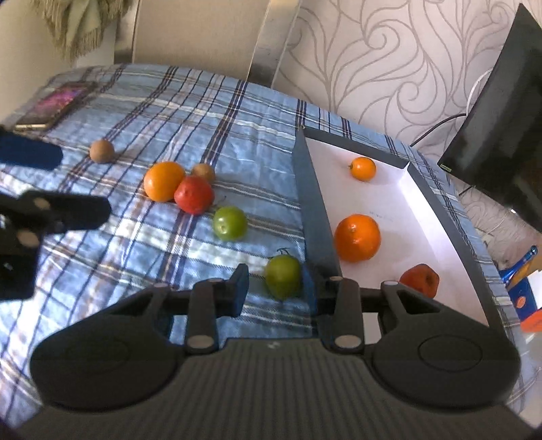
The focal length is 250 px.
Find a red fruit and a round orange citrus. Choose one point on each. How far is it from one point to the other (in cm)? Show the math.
Red fruit: at (194, 194), depth ≈ 18.3 cm
Round orange citrus: at (356, 237), depth ≈ 18.5 cm
Gap in the image plane ≈ 12.7 cm
Depth gap = 18.5 - 18.3 = 0.2 cm
Total distance = √(gap in the image plane² + depth gap²) = √(12.7² + 0.2²) = 12.7 cm
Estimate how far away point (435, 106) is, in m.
0.51
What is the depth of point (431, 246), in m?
0.26
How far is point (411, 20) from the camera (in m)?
0.38
